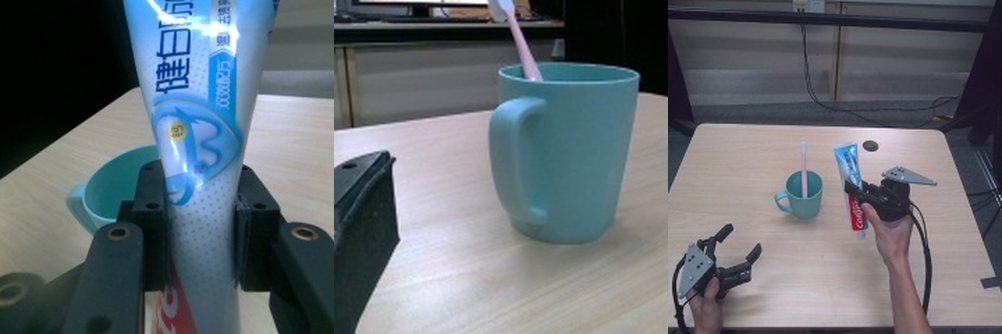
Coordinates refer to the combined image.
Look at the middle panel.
shallower of the mug seen at <568, 152> and the spot at <612, 3>:
the mug seen at <568, 152>
the mug seen at <568, 152> / the spot at <612, 3> distance:
56 inches
distance from camera to the spot at <618, 137>:
9 inches
the spot at <540, 245> depth from viewpoint:
10 inches
depth margin the spot at <463, 88> over the spot at <478, 165>:
51 inches
line length the spot at <618, 137> to the spot at <478, 165>:
7 inches
